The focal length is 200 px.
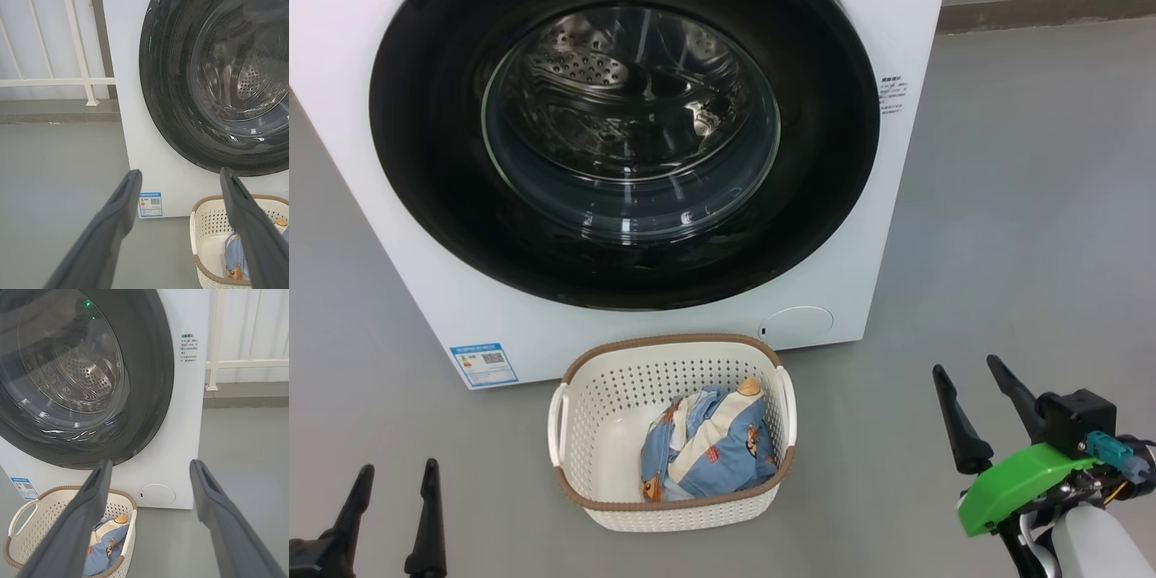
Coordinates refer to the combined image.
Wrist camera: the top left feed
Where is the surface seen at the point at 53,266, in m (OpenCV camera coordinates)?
(-0.232, 0.315, 0.563)

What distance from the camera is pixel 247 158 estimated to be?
0.426 meters

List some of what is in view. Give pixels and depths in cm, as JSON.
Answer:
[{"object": "door", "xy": [171, 120], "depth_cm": 40.7}, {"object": "white railing", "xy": [22, 82], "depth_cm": 124.1}]

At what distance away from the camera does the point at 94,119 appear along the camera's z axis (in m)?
1.215

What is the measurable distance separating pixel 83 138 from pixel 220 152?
0.828 meters

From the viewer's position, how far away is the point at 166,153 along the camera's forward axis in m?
0.480

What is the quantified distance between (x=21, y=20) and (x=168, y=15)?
3.550 ft

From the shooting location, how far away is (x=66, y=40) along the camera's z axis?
3.652ft

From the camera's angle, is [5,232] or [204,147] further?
[5,232]

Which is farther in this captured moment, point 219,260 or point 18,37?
point 18,37

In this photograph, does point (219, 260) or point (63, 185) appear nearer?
point (219, 260)

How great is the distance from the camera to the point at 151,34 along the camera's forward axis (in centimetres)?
32.7

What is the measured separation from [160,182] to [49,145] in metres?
0.741

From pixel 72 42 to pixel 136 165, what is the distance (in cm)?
92.0

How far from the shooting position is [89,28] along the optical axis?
106.3cm

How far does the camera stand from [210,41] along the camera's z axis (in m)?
0.362

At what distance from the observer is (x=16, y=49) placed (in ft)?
3.810

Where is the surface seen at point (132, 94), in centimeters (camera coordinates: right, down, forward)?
(-2.3, -10.1, 41.1)
